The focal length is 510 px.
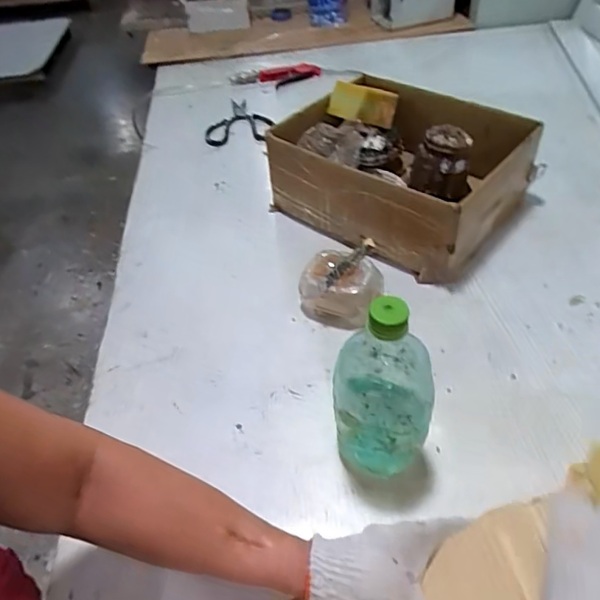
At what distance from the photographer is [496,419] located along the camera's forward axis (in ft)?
1.786

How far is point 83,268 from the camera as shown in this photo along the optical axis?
220.5 centimetres

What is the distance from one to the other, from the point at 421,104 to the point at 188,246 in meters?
0.435

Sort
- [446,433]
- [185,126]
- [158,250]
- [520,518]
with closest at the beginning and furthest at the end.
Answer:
[520,518], [446,433], [158,250], [185,126]

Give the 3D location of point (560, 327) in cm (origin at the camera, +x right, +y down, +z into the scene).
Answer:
(31.6, 3.4, 61.4)

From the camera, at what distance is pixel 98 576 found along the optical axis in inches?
17.78

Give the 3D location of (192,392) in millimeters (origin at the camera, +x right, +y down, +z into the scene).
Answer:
(-124, 107, 584)

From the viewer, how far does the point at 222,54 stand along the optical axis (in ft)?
4.813

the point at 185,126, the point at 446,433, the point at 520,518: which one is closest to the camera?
the point at 520,518

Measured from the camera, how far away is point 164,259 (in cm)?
77.2

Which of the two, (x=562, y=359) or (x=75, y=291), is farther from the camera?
(x=75, y=291)

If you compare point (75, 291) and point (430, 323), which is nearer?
point (430, 323)

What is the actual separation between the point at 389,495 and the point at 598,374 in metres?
0.277

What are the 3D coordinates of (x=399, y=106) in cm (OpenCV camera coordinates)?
(16.2, -31.7, 82.9)

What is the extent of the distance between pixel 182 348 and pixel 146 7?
164.8 cm

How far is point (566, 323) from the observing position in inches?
24.22

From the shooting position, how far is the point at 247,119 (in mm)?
1049

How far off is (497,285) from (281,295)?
284 mm

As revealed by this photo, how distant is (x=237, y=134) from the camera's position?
3.328ft

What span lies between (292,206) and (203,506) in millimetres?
504

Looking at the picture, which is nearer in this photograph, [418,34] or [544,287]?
[544,287]

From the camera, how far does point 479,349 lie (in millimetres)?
593

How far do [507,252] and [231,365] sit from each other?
40.7 cm
